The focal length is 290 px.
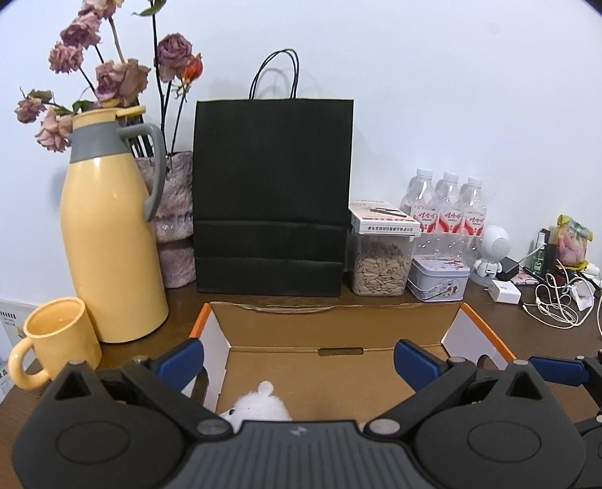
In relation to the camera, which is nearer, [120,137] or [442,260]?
[120,137]

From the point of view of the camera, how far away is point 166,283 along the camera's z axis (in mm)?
497

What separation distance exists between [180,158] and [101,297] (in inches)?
9.90

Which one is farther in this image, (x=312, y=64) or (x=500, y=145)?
(x=500, y=145)

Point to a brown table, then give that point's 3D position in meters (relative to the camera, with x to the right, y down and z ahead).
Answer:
(543, 342), at (0.420, 0.156, 0.352)

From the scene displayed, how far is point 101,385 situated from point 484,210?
0.660 meters

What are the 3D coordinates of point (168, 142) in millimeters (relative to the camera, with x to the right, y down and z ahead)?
(-262, -208, 516)

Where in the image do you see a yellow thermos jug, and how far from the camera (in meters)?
[110, 232], 0.305 meters

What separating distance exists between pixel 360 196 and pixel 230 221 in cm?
26.1

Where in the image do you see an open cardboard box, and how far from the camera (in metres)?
(331, 323), 0.343 metres

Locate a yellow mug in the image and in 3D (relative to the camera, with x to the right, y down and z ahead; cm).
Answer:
[59,334], at (-27.3, 9.3, 23.3)

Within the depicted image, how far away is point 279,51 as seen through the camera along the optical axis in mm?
433

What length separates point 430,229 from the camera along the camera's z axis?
1.768 feet

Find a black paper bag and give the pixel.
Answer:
[274, 197]

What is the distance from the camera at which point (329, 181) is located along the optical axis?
44.5 cm

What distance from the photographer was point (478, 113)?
0.510 metres

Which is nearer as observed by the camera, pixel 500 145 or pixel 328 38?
pixel 328 38

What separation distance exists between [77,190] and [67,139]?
0.122 m

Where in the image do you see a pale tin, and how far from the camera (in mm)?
(439, 277), 477 mm

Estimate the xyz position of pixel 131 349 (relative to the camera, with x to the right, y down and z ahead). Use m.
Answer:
(-0.233, 0.138, 0.332)

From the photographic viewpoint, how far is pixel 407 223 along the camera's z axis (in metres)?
0.421

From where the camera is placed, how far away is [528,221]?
587 mm

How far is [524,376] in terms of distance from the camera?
0.069 m
